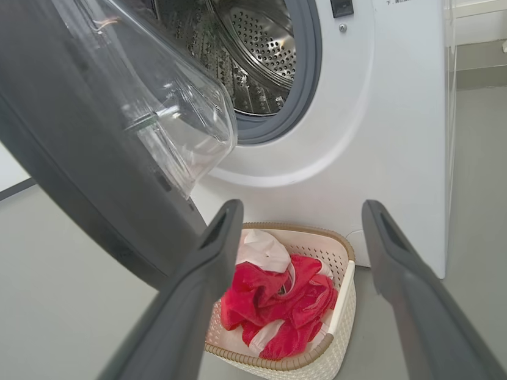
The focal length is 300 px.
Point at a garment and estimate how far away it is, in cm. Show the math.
Pixel: (275, 302)
Edge pixels: (249, 346), (303, 256)
Span in pixels = sqrt((303 - 249)^2 + (346 - 256)^2) = 105 px
Real span: about 17.3 cm
Depth = focal length * real span / span in pixels = 300 * 17.3 / 105 = 49.4 cm
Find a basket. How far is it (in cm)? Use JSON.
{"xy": [319, 243], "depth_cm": 54.4}
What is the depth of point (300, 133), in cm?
45.1
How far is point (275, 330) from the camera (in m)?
0.508
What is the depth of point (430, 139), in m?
0.359
